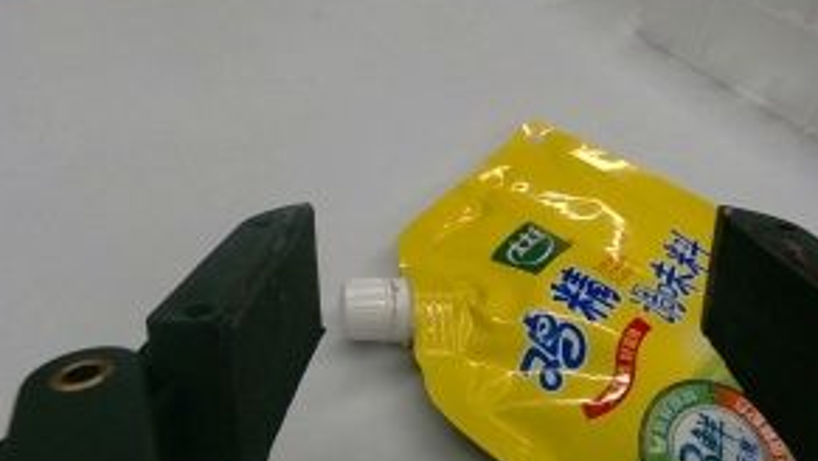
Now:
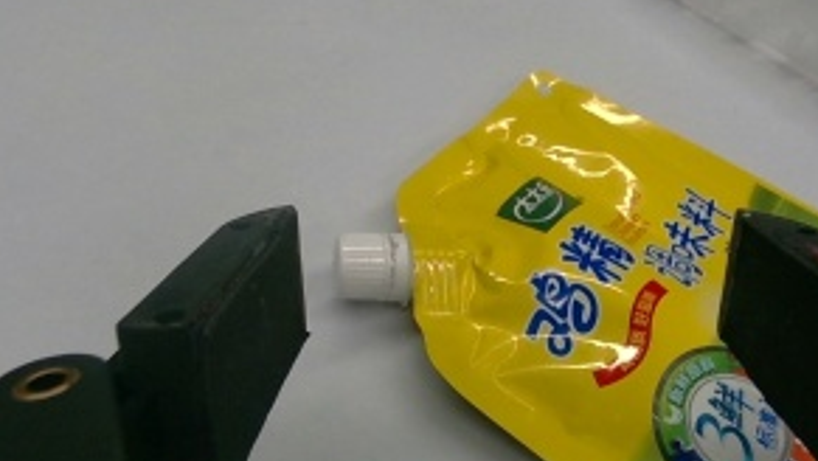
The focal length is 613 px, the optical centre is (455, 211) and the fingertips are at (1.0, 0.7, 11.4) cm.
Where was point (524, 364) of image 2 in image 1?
[518, 399]
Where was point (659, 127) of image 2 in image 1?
[645, 172]
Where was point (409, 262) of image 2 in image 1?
[409, 305]
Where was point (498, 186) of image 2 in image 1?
[493, 232]
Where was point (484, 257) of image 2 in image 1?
[480, 298]
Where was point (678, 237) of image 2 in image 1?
[664, 276]
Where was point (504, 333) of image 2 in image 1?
[499, 369]
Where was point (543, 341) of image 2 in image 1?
[536, 377]
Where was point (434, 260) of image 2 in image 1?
[432, 302]
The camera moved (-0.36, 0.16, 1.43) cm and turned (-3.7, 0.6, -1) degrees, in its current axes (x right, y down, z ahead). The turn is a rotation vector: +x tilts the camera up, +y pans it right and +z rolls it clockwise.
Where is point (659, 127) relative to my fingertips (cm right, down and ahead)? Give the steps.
In image 1: (645, 172)
Lens distortion: small
Corrected for the turn = (645, 172) rotated by (3.7, -0.6, 1) degrees = (640, 136)
Parallax in x = 640 - 659 = -19 px
Pixels from centre = 640 - 455 = 185 px
Depth = (focal length · move right - pixels from centre · move ahead) / parallax = (613 · (-0.36) - 185 · 1.43) / (-19) = (-220.68 - 264.55) / (-19) = -485.23 / (-19) = 25.5 cm
Right of the camera = (x - centre x) · depth / focal length = (659 - 455) · 25.5 / 613 = 8.5 cm
Down from the camera = (y - centre y) · depth / focal length = (127 - 211) · 25.5 / 613 = -3.5 cm
From the fingertips = (right, down, depth) - fingertips = (8.5, -3.5, 25.5) - (1.0, 0.7, 11.4) = (7.5, -4.2, 14.1) cm
Is that point where the fingertips would close? no
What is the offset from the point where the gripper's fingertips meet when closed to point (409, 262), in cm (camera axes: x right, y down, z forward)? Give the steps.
In image 1: (409, 305)
Lens distortion: small
Corrected for the turn = (409, 305) rotated by (3.7, -0.6, 1) degrees = (402, 264)
Parallax in x = 402 - 409 = -7 px, too small to triangulate
Depth by eye ≈ 17.9 cm
Right of the camera = (x - centre x) · depth / focal length = (409 - 455) · 17.9 / 613 = -1.3 cm
Down from the camera = (y - centre y) · depth / focal length = (262 - 211) · 17.9 / 613 = 1.5 cm
From the fingertips = (right, down, depth) - fingertips = (-1.3, 1.5, 17.9) - (1.0, 0.7, 11.4) = (-2.3, 0.8, 6.5) cm
Is that point where the fingertips would close? no
